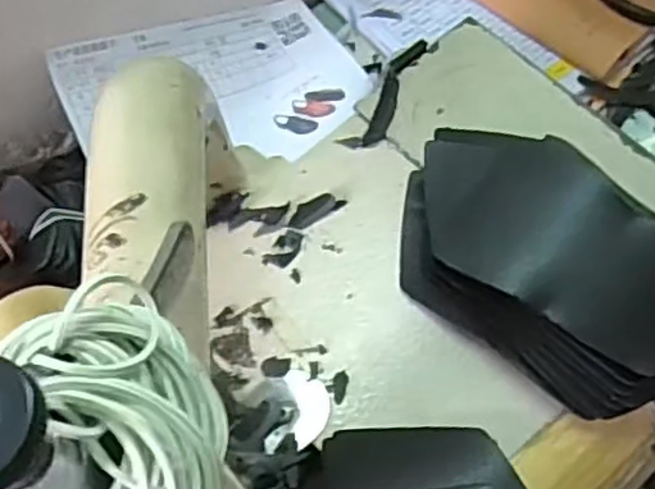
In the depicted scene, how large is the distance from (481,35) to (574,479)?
237 millimetres

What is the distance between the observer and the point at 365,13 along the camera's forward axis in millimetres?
593

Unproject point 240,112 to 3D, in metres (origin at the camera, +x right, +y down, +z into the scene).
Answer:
(-0.062, -0.095, 0.549)

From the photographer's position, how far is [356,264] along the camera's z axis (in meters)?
0.367

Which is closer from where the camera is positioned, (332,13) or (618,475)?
(618,475)

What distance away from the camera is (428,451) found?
0.325 m

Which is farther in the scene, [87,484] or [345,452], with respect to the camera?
[345,452]

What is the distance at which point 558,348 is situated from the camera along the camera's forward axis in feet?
1.055

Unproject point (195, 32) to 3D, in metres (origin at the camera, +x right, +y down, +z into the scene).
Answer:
(-0.096, -0.154, 0.560)

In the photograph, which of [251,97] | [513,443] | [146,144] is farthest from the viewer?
[251,97]

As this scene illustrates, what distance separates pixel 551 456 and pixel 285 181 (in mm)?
182

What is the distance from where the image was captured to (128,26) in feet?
1.736

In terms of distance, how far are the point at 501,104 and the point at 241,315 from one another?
0.172m

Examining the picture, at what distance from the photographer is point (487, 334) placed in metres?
0.340

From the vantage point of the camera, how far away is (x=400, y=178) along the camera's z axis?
383 mm

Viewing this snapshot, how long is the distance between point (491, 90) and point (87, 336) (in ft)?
0.963

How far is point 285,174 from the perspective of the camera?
39.3 cm

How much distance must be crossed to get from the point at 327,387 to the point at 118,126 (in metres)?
0.145

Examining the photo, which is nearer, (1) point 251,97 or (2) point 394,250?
(2) point 394,250

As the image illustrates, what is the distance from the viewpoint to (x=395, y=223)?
1.222ft

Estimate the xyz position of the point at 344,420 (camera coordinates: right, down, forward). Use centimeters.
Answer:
(0.7, 7.7, 33.5)

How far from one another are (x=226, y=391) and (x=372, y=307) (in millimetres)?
77

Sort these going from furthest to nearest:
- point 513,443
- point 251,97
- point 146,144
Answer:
point 251,97 → point 513,443 → point 146,144
